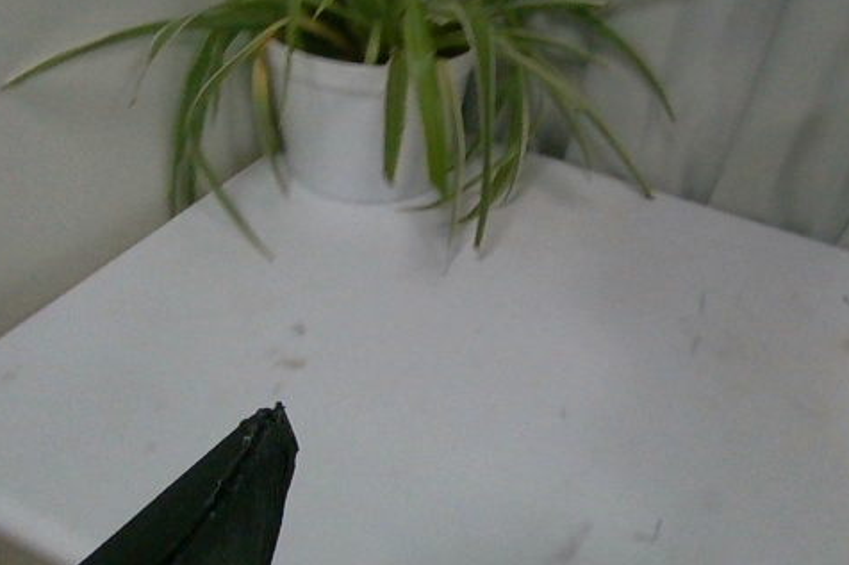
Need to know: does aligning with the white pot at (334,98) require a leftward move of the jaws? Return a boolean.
true
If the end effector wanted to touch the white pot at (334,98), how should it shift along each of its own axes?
12.3 centimetres left; 9.4 centimetres down; 41.9 centimetres forward
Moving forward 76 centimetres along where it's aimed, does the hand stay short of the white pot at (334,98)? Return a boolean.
false
